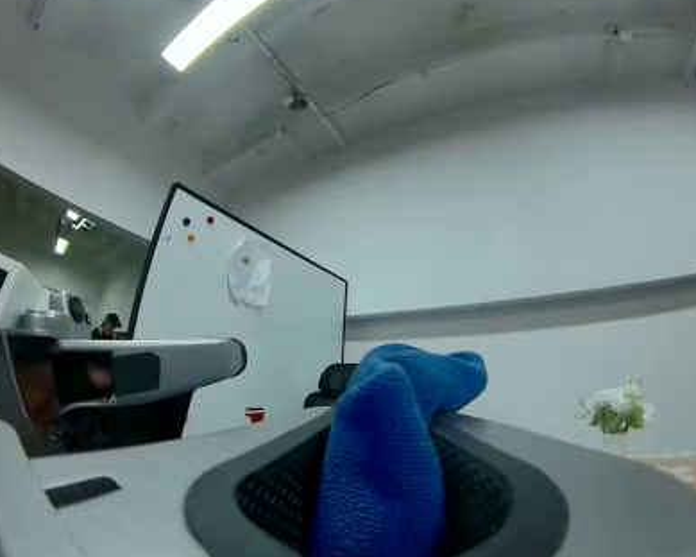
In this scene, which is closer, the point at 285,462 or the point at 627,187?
the point at 285,462

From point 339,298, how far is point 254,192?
6.374ft

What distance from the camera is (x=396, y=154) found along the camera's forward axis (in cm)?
191.9

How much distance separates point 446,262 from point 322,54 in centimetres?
176.9

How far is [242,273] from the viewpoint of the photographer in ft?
3.46

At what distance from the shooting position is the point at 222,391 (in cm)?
90.3

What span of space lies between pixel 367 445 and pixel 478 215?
5.173 ft

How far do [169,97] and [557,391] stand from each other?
3661 mm

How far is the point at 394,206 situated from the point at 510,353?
1166 mm

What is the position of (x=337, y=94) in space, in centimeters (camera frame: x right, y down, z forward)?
(-11.8, -143.5, 187.8)

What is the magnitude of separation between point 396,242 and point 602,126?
5.028 feet

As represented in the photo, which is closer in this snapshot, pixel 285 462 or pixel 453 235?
pixel 285 462

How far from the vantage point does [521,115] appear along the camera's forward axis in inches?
56.14

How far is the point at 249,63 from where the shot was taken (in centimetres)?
176.8

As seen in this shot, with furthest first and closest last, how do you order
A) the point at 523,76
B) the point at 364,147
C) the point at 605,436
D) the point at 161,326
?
the point at 364,147
the point at 523,76
the point at 161,326
the point at 605,436

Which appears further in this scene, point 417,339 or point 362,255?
point 362,255

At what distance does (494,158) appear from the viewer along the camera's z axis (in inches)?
57.25

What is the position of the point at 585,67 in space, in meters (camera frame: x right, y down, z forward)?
(1.565, -1.472, 1.114)

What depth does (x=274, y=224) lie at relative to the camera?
2.47 metres

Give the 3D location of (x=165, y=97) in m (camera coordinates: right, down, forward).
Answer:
(-1.757, -1.658, 2.041)

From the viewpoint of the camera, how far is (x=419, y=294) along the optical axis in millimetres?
1468

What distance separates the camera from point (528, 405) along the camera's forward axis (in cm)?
108.3

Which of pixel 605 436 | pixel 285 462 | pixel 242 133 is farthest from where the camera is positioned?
pixel 242 133
